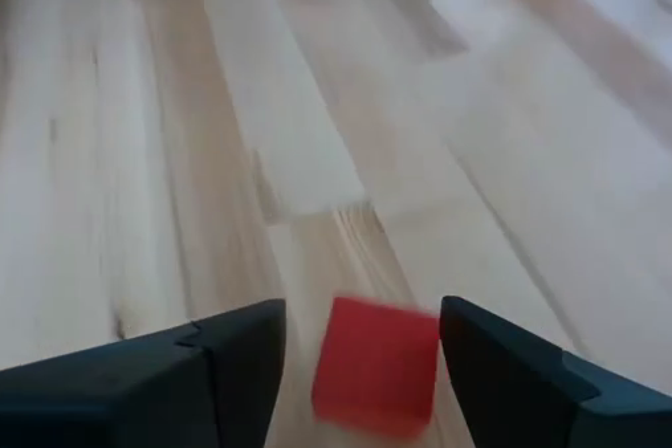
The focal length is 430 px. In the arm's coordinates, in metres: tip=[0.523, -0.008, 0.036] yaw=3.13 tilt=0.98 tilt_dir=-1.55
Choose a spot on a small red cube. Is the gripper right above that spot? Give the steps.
Small red cube: at (377, 371)
Spot straight below the gripper: (360, 335)
Error right in the image ≈ 0.003 m
Error up in the image ≈ -0.011 m
Image right, in the arm's axes = (cos(yaw), sin(yaw)) = (cos(3.13), sin(3.13)) = (-1.000, 0.012)
Image up, in the arm's axes = (-sin(yaw), cos(yaw)) = (-0.012, -1.000)
Move = error right × image right + error up × image up = 0.003 × (-1.000, 0.012) + (-0.011) × (-0.012, -1.000) = (-0.003, 0.011) m
New position = tip + move = (0.523, -0.008) + (-0.003, 0.011) = (0.520, 0.003) m
Distance to move = √((-0.003)² + 0.011²) = 0.011 m
Lined up (within 0.02 m)? 0.011 < 0.02, so yes
